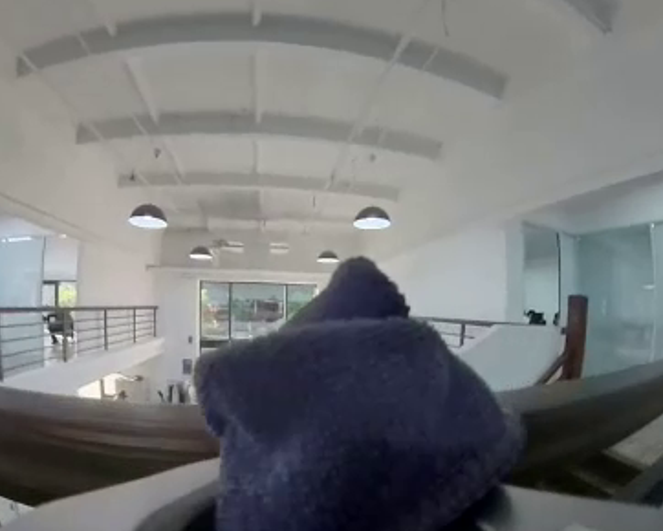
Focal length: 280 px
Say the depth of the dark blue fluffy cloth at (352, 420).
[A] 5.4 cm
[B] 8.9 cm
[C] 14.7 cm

B

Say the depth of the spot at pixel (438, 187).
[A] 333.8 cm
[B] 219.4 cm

A

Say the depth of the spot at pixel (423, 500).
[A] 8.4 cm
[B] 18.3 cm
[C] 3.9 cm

A

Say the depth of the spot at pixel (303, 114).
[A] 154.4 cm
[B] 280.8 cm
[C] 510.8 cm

B

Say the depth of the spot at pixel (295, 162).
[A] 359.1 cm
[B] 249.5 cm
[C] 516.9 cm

A

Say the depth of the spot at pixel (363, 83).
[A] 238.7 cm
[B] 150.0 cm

A

